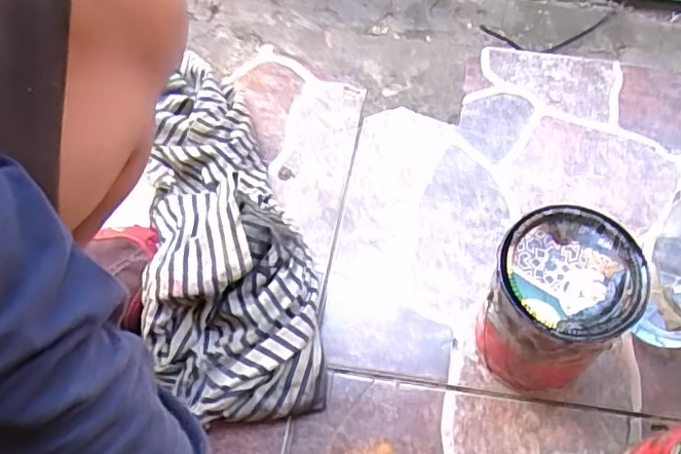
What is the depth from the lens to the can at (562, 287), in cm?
44.7
